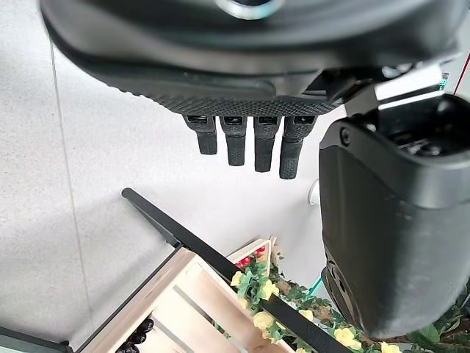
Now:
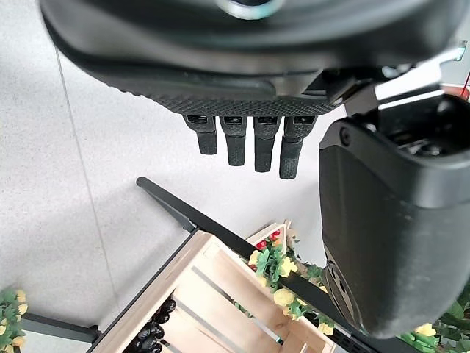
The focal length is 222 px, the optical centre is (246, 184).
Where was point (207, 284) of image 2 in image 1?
[187, 304]
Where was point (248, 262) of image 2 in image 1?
[230, 283]
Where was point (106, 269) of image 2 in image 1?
[83, 282]
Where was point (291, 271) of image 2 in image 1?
[273, 294]
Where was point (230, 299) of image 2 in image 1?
[210, 320]
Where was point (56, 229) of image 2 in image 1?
[33, 239]
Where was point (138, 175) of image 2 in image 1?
[124, 186]
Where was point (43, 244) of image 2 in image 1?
[19, 253]
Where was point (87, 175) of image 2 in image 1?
[72, 184]
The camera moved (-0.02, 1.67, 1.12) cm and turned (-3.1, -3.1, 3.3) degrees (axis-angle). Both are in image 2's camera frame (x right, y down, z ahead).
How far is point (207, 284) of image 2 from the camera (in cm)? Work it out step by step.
In image 1: (187, 304)
Lens distortion: small
Corrected for the turn = (187, 304) rotated by (3.1, 3.1, -3.3) degrees = (207, 290)
Disparity in y = 290 - 284 = 6 px, too small to triangulate
Depth by eye ~ 46.5 cm
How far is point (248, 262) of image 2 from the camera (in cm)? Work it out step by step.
In image 1: (230, 283)
Lens distortion: small
Corrected for the turn = (230, 283) rotated by (3.1, 3.1, -3.3) degrees = (247, 269)
Disparity in y = 269 - 262 = 7 px, too small to triangulate
Depth by eye ~ 43.2 cm
